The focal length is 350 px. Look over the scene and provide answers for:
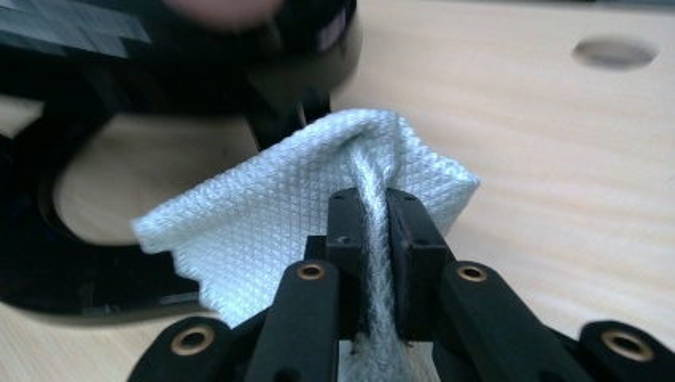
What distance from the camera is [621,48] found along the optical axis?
0.26m

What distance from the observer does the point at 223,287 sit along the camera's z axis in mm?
126

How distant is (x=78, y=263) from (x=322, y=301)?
17.7 centimetres

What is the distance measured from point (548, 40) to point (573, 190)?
0.565 ft

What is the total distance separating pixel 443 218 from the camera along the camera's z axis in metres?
0.12

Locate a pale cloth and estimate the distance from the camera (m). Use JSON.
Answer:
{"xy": [304, 215], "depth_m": 0.105}

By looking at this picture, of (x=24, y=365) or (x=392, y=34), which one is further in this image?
(x=392, y=34)

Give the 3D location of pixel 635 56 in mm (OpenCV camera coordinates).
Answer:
(217, -98, 250)

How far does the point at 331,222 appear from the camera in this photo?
0.08 m

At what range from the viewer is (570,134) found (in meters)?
0.20

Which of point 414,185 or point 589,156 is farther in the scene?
point 589,156

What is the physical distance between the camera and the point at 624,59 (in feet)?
0.82

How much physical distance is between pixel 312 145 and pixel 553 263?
12.3 cm

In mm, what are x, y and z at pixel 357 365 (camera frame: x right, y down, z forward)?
(5, 40, 79)

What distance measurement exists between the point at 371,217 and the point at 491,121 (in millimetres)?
166

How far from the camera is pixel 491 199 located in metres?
0.18

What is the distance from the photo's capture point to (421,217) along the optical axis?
0.276 ft

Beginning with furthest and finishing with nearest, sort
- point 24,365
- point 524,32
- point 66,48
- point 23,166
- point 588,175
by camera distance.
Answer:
point 524,32 > point 23,166 > point 588,175 > point 24,365 > point 66,48
